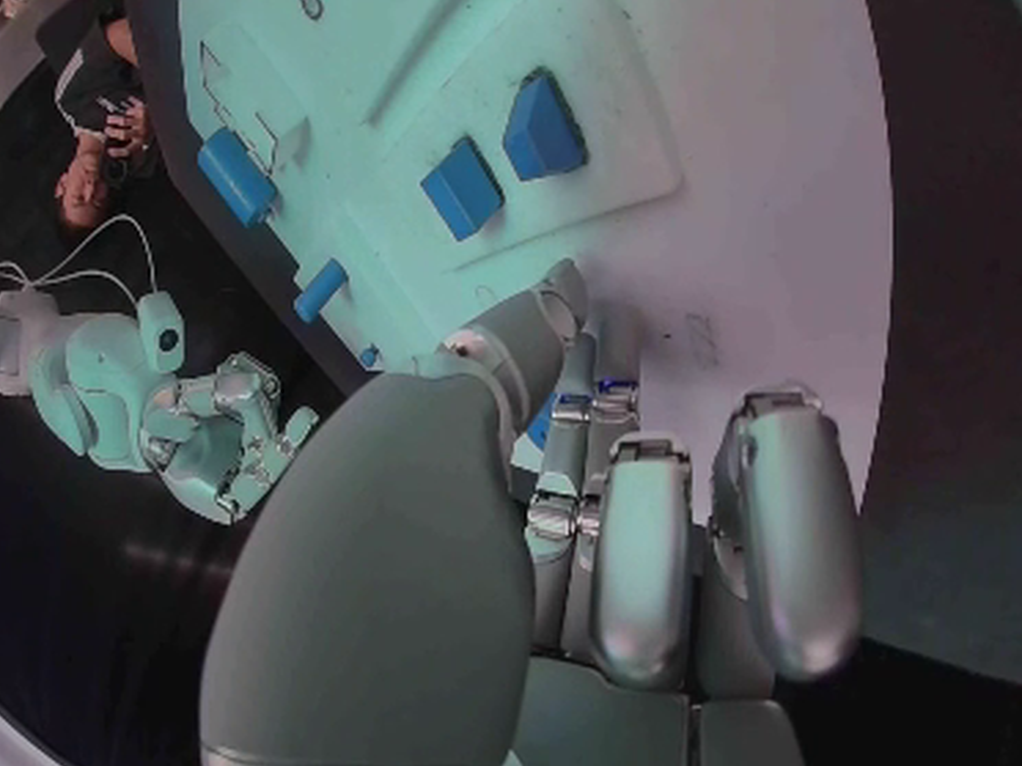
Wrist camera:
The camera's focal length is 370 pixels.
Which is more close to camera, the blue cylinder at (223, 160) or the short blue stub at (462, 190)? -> The short blue stub, I think.
